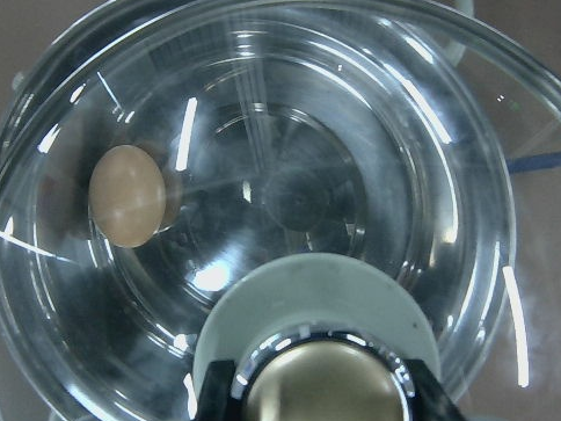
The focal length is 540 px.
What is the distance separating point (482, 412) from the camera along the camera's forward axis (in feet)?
1.283

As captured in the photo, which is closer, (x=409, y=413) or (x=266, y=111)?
(x=409, y=413)

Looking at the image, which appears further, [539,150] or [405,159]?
[539,150]

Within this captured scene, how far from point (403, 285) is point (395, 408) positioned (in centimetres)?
17.5

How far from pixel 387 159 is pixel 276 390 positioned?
0.177 m

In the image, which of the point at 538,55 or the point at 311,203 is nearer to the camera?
the point at 311,203

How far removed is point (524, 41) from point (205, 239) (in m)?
0.242

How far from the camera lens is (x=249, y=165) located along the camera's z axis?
306 millimetres

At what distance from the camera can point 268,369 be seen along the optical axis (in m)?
0.132

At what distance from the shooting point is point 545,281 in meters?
0.374

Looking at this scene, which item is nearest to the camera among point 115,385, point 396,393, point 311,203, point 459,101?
point 396,393

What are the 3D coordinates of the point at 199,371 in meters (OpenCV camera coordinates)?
(-0.023, 0.046, 0.154)

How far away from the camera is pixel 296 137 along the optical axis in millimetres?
298

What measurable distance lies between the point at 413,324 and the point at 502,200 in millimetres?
110

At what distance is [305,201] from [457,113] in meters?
0.111

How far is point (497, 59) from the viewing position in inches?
7.34

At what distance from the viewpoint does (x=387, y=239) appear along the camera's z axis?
30.3 cm

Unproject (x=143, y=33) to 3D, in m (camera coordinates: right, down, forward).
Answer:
(-0.048, -0.062, 0.187)

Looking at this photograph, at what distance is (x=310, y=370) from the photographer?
132 mm

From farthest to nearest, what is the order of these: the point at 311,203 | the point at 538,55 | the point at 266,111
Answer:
the point at 538,55 > the point at 311,203 > the point at 266,111

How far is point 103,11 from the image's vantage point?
0.727 ft

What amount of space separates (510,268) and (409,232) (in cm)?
6.2

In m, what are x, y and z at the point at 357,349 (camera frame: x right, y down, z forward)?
(0.019, 0.034, 0.132)
